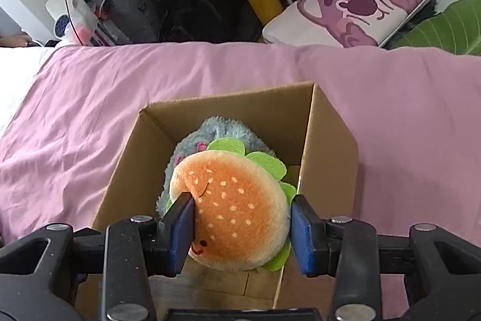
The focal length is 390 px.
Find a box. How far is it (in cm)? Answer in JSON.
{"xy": [293, 118], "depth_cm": 25.7}
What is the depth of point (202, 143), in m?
0.28
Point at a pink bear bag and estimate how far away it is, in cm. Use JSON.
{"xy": [362, 1], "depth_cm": 88.8}
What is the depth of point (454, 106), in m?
0.26
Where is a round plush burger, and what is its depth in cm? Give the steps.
Position in the image: (241, 217)
Endpoints: (212, 150), (252, 268)
Size in the image = sqrt((252 - 212)^2 + (268 - 150)^2) = 125 px
Real size: about 4.3 cm
Depth = focal length * real size / size in the image = 390 * 4.3 / 125 = 13.4 cm
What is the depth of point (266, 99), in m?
0.25
